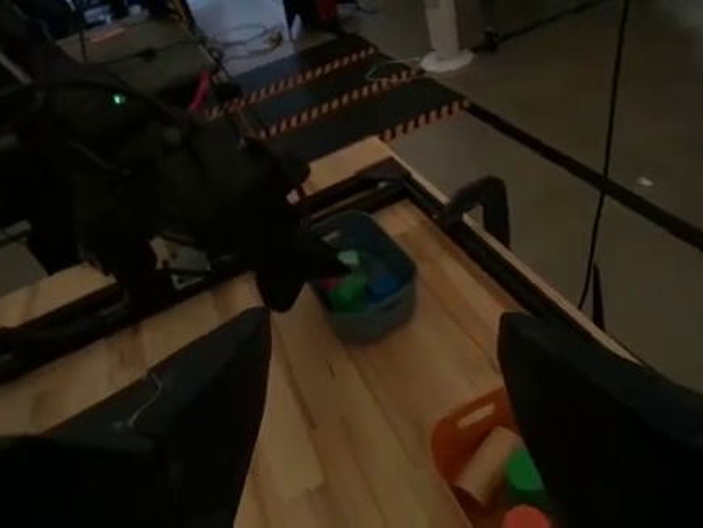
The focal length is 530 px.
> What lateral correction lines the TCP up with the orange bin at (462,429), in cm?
For the orange bin at (462,429): 8.5 centimetres right.
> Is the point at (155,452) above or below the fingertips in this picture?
In the picture, the point at (155,452) is below the fingertips.
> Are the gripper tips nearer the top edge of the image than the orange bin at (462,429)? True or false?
True.
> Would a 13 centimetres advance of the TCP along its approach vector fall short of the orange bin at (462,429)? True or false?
True.
